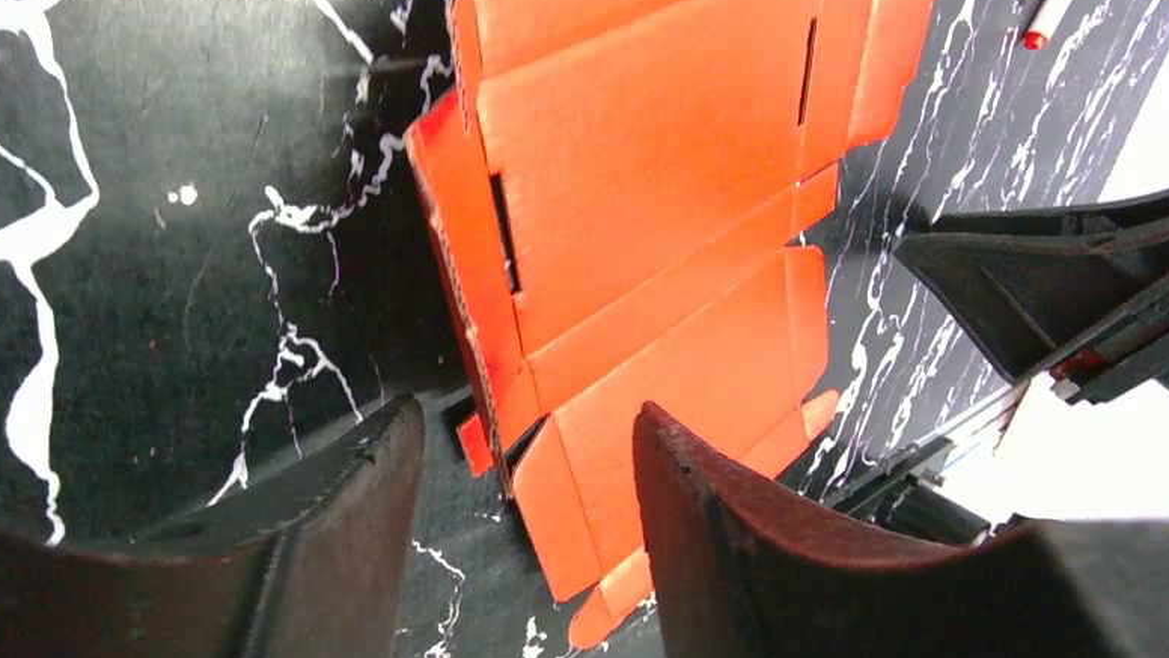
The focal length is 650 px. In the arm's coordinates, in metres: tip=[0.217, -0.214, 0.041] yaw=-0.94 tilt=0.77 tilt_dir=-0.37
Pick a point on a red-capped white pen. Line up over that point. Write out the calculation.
Red-capped white pen: pixel (1055, 11)
Spot straight below the gripper: (471, 372)
Error right in the image ≈ 0.332 m
Error up in the image ≈ 0.078 m
Image right, in the arm's axes = (cos(yaw), sin(yaw)) = (cos(-0.94), sin(-0.94)) = (0.590, -0.808)
Image up, in the arm's axes = (-sin(yaw), cos(yaw)) = (0.808, 0.590)
Move = error right · image right + error up · image up = 0.332 · (0.590, -0.808) + 0.078 · (0.808, 0.590) = (0.259, -0.222) m
Target = tip + move = (0.217, -0.214) + (0.259, -0.222) = (0.476, -0.436) m
Distance to move = √(0.259² + (-0.222)²) = 0.341 m
Lined up before moving (within 0.02 m)? 0.341 ≥ 0.02, so no
